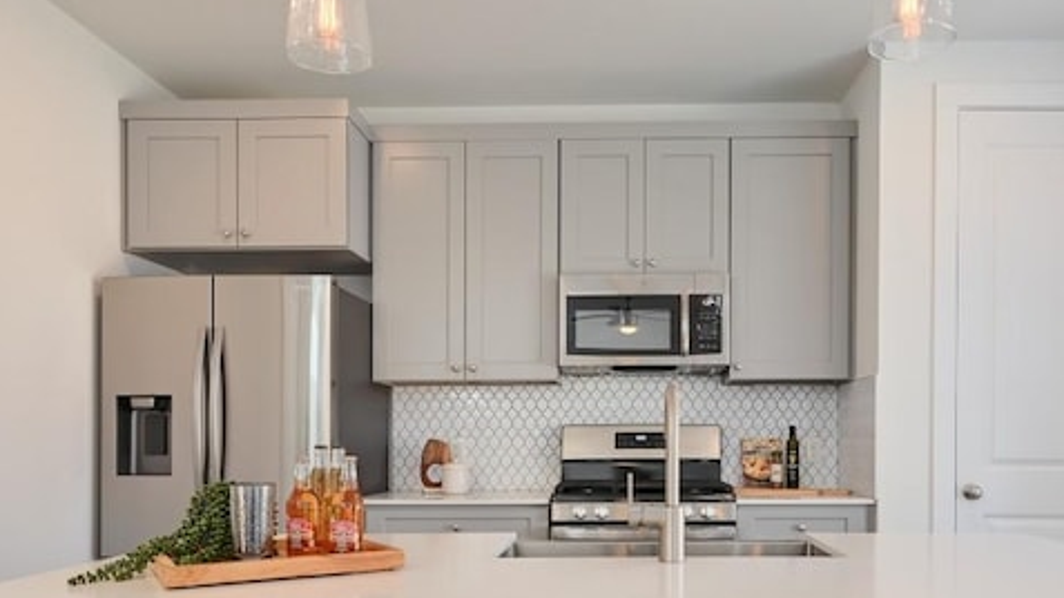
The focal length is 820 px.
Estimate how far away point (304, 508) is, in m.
1.610
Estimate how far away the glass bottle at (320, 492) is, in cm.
164.5
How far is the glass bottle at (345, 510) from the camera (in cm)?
164.3
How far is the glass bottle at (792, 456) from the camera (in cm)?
376.4
